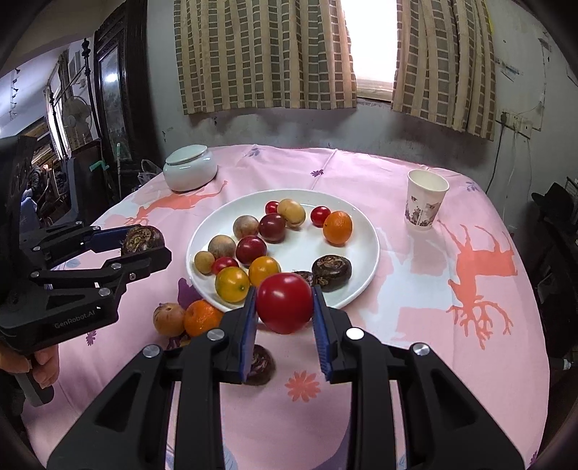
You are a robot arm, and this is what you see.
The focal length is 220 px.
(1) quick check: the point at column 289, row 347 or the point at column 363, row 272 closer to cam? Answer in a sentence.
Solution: It's the point at column 289, row 347.
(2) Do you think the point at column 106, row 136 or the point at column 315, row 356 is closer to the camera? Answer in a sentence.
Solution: The point at column 315, row 356 is closest.
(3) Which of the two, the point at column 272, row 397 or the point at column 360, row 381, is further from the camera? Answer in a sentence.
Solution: The more distant is the point at column 272, row 397.
